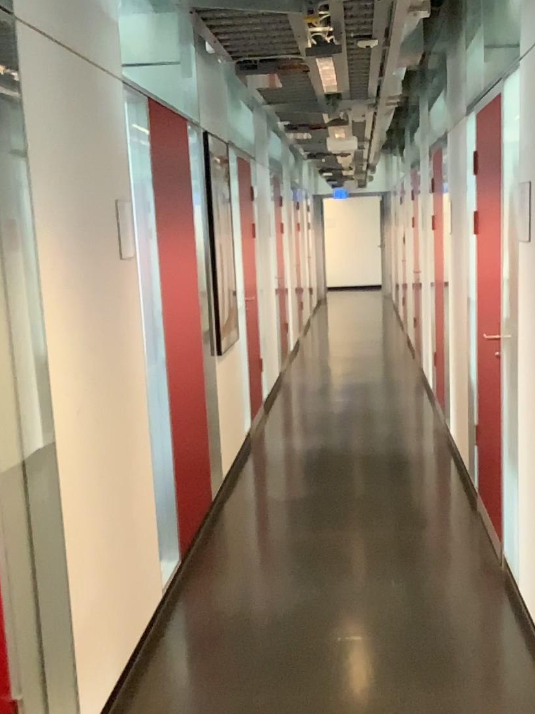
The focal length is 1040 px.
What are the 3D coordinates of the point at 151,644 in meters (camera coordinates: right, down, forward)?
(-0.45, 1.13, 4.04)

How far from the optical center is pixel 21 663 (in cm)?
269

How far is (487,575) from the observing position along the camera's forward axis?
15.0 ft

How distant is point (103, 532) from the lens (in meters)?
3.53

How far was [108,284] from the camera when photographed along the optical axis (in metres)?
3.77

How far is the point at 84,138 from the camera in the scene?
3.51 metres

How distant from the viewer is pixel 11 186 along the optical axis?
2777 mm

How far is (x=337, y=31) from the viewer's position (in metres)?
4.46

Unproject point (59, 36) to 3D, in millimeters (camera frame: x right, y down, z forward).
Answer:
(-624, -963, 3247)

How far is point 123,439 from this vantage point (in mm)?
3841

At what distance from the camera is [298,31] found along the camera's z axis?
14.5ft

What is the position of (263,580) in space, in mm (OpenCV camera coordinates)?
(-17, 1043, 4791)
